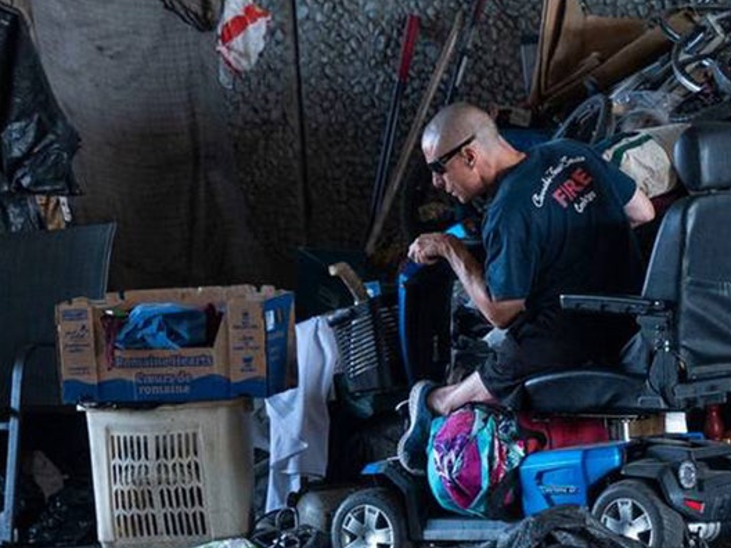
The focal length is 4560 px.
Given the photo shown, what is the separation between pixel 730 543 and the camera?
624 inches

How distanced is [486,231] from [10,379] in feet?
18.1

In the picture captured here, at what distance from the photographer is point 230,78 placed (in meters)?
26.1

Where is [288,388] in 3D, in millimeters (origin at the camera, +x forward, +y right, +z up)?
(19266, -324, -482)

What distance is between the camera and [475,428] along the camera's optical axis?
15.3 m

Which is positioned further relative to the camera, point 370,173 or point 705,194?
point 370,173

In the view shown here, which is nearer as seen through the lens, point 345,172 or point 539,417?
point 539,417

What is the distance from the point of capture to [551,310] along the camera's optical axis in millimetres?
15480

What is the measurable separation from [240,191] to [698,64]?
5511 mm

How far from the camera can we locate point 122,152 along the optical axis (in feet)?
79.5

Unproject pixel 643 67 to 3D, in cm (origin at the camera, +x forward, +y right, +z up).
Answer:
(2336, 142, 106)

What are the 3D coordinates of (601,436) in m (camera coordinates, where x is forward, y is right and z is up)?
(15.62, 0.81, -0.56)

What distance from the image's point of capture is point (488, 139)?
1575 centimetres

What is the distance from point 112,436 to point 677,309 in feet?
13.6

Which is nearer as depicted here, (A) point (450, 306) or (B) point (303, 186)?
(A) point (450, 306)

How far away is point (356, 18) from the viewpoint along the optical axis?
26048 millimetres

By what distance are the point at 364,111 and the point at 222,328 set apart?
7.52 m

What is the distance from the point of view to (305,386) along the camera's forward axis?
19.4 meters

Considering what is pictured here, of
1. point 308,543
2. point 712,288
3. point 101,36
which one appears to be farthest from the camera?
point 101,36

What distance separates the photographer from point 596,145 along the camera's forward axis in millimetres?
19419

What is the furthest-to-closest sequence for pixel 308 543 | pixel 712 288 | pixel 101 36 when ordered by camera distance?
pixel 101 36
pixel 308 543
pixel 712 288

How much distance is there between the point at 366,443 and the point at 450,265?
3.42m

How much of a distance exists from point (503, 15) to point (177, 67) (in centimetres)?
196
